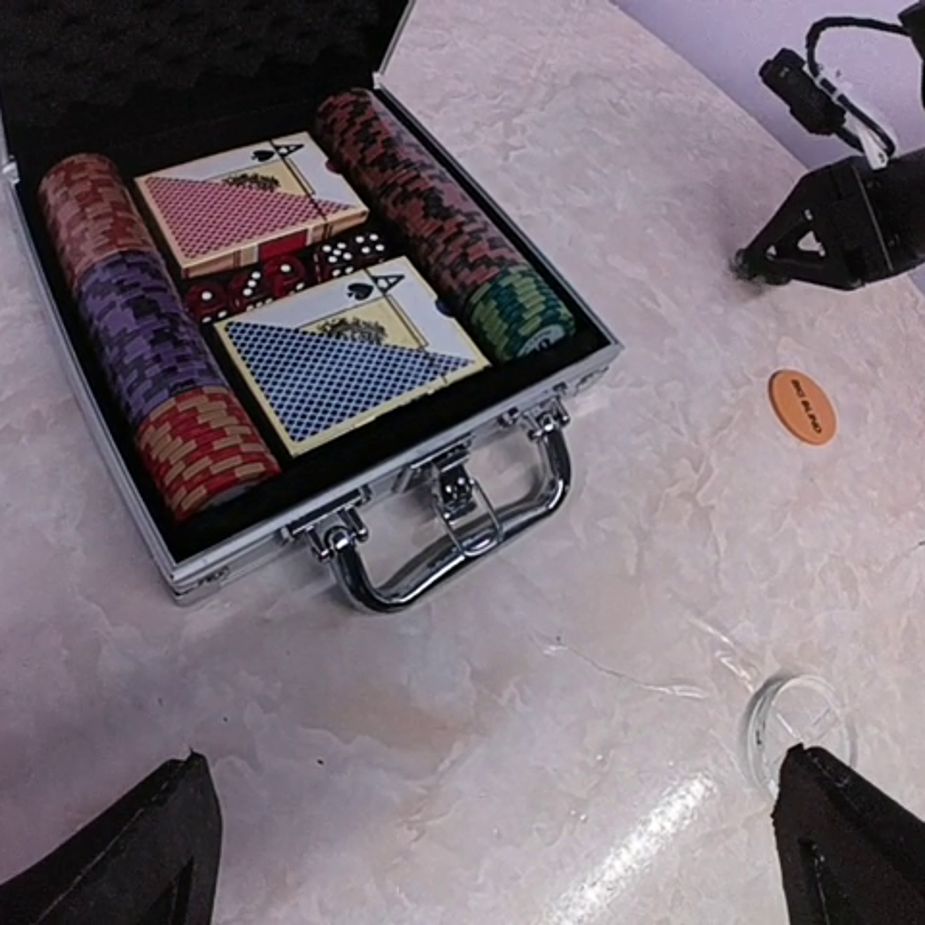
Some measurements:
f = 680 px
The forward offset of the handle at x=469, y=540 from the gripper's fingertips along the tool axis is 0.15 metres.
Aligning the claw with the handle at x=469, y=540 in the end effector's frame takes 0.01 metres to the left and 0.05 metres down.
